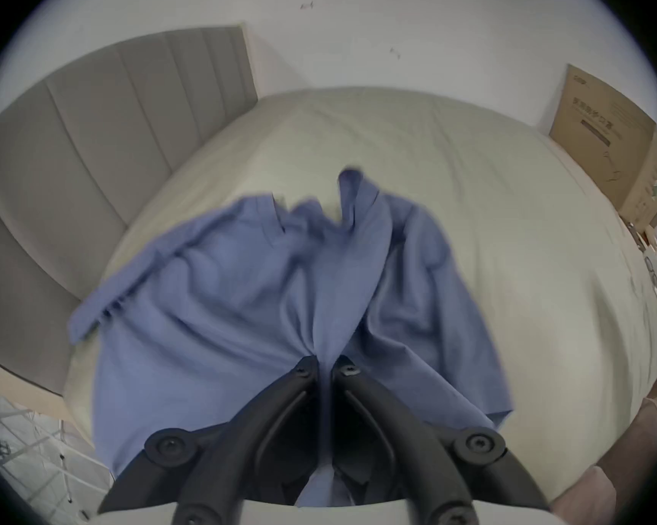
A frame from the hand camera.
Camera-to-pixel x=189, y=321 range? No need to be exact.
=> 6 inches
Compare the depth of pixel x=323, y=162 and pixel x=490, y=385; which is closer to the camera?
=> pixel x=490, y=385
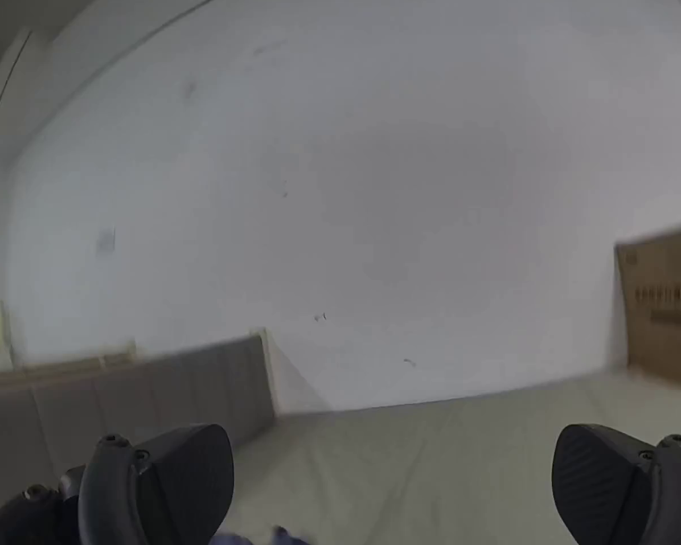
Camera-to-pixel x=314, y=435 range? No need to be exact.
=> 37 inches
Compare the depth of pixel x=464, y=483 and pixel x=369, y=271; which is closer to the camera?
=> pixel x=464, y=483
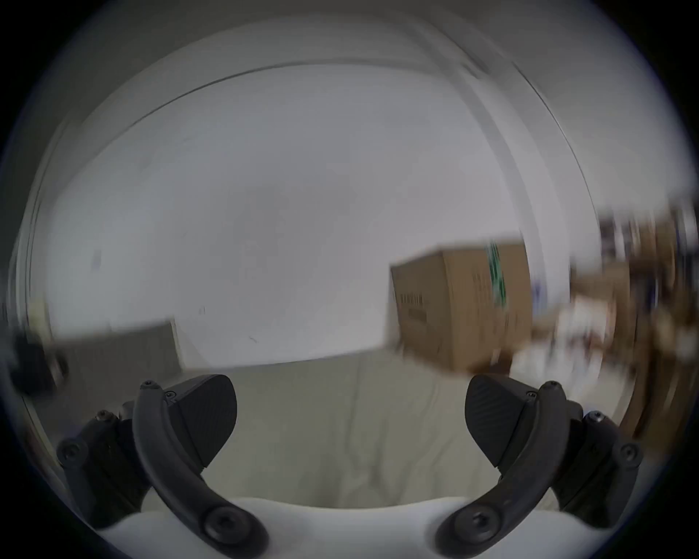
Camera-to-pixel x=324, y=181 range? No need to be exact.
=> 51 inches
Compare the depth of pixel x=374, y=107 and pixel x=173, y=326; which is closer to the camera?
=> pixel x=173, y=326
